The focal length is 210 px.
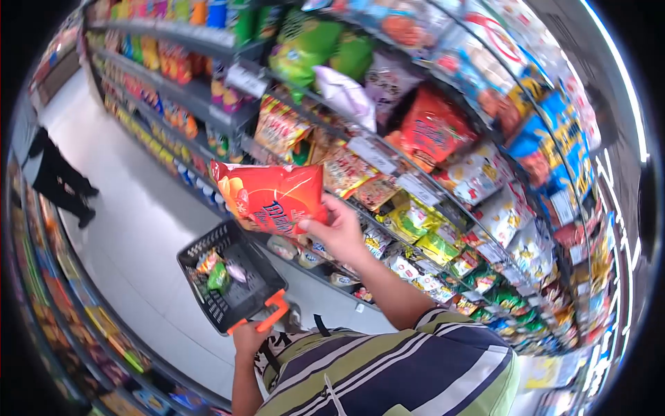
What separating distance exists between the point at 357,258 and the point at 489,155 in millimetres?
413

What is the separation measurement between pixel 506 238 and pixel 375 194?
0.436m

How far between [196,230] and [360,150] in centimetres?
122.0

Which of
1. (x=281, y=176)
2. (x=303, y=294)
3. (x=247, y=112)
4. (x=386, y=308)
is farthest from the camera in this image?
(x=303, y=294)

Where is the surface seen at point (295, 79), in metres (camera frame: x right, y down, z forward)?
(-0.082, -0.297, 0.419)

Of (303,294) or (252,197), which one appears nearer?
(252,197)

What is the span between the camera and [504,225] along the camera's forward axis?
1.360 ft

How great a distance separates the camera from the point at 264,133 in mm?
555

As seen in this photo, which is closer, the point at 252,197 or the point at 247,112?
the point at 252,197

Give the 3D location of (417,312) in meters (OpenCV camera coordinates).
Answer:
(0.175, 0.209, 0.375)

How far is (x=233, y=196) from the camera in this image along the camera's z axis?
0.969ft

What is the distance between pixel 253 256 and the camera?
1330 millimetres

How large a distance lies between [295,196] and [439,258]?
610 millimetres

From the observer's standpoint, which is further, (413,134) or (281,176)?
(413,134)

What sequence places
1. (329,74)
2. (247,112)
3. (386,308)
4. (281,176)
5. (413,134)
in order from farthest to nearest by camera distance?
(247,112)
(413,134)
(386,308)
(329,74)
(281,176)

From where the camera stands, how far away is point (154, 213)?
3.440ft

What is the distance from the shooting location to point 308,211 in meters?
0.314

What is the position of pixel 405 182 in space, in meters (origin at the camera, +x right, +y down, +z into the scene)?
(0.150, -0.055, 0.413)

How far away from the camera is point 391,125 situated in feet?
1.468

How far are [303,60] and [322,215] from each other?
0.335m

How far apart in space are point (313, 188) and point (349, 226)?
0.333 feet

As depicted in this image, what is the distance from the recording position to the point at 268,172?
293 millimetres

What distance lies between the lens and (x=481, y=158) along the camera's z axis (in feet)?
1.395
